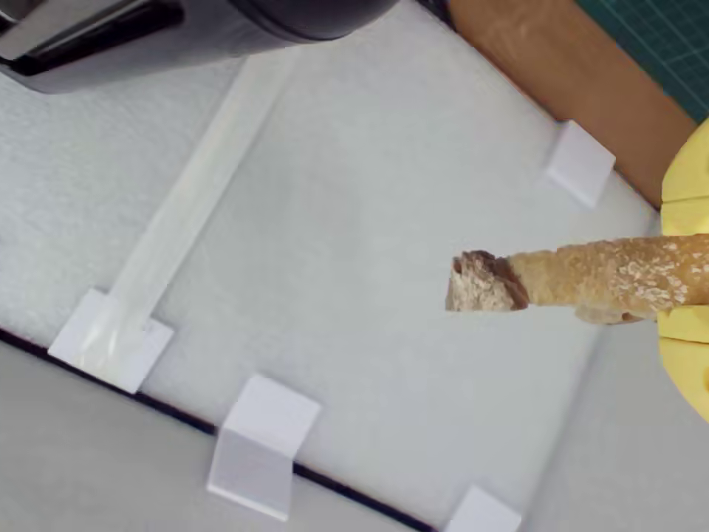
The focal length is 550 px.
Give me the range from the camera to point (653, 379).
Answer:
Roughly 22.3 inches from the viewpoint.
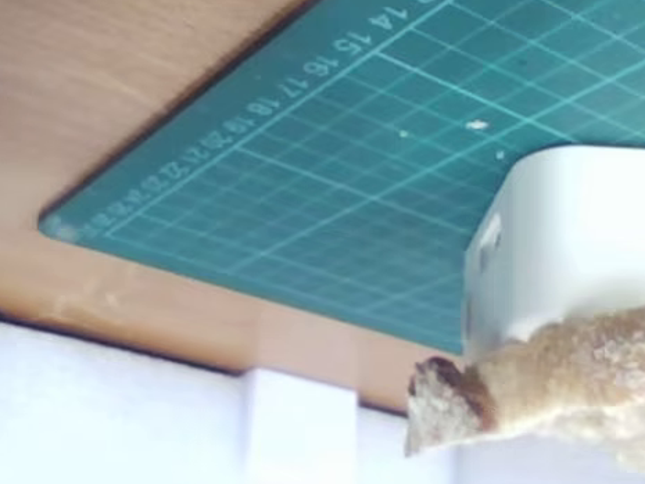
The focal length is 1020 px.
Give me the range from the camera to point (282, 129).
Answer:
Roughly 13.3 inches from the viewpoint.
